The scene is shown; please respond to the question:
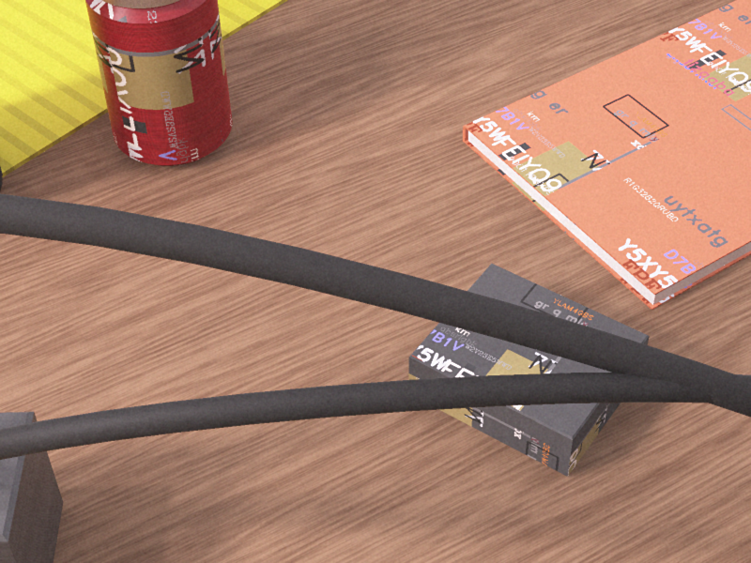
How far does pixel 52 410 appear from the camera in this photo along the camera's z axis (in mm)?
631

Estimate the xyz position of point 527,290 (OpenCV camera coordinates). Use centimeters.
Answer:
(7.1, 0.4, 64.0)

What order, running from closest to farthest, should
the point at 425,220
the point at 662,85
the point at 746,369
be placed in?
the point at 746,369, the point at 425,220, the point at 662,85

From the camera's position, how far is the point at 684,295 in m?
0.674

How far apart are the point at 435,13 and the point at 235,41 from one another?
125 mm

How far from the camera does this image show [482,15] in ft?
2.758

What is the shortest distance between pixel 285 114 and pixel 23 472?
0.313 m

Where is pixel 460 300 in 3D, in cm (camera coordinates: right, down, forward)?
(2.6, 0.6, 42.3)

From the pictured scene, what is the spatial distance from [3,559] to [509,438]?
0.735 ft

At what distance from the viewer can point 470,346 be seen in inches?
24.27

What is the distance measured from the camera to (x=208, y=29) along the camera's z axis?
0.698 metres

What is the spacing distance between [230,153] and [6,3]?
0.209 metres

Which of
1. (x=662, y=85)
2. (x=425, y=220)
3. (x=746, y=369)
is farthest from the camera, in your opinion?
(x=662, y=85)

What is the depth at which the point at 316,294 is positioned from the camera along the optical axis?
0.679m

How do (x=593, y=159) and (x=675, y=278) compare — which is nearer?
(x=675, y=278)

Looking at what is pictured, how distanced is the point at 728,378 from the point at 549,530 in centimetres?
15.7

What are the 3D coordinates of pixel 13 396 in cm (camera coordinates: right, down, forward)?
(-17.0, 5.4, 63.8)

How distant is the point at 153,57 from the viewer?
27.09 inches

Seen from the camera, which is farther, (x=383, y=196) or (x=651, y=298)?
(x=383, y=196)

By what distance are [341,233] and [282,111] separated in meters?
0.107

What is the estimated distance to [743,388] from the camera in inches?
17.74

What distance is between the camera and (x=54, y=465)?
609mm
